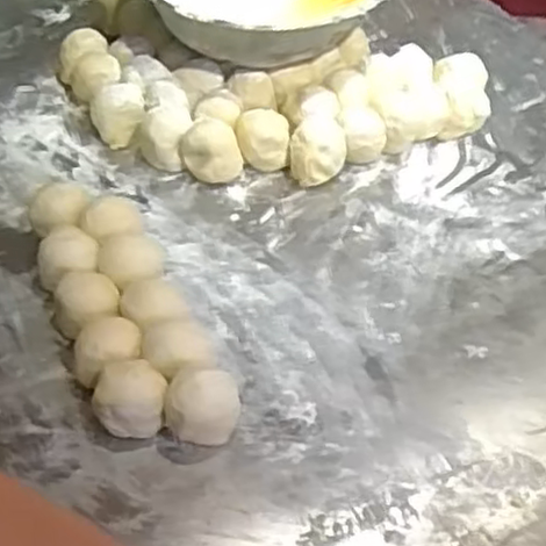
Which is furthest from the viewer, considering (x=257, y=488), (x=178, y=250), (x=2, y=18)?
(x=2, y=18)

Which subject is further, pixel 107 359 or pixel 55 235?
pixel 55 235

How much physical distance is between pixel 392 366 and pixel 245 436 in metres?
0.141

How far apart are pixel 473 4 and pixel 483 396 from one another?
0.625m

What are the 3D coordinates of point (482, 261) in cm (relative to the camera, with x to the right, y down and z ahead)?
(19.1, -0.9, 74.7)

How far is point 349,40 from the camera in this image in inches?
34.81

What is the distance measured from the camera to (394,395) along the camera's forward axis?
63.8cm

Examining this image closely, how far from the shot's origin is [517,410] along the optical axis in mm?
642

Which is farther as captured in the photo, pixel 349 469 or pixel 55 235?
pixel 55 235

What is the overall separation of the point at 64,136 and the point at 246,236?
235 millimetres

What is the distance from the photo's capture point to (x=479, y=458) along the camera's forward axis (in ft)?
1.990

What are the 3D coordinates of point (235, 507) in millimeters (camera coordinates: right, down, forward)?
(-27, 167, 558)

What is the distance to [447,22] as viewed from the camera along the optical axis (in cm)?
103.1

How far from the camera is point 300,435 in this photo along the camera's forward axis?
600 millimetres

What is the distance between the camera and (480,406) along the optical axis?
640 millimetres

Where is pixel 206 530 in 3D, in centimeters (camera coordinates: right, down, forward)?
(-4.6, 18.0, 54.4)

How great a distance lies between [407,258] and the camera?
2.422 ft

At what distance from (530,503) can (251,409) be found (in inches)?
8.43

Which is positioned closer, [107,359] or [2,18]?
[107,359]

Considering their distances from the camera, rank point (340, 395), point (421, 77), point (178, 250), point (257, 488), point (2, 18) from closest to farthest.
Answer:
point (257, 488)
point (340, 395)
point (178, 250)
point (421, 77)
point (2, 18)

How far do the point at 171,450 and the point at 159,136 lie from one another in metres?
0.326

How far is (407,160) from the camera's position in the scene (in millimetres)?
841

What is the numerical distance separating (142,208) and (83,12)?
0.364 metres
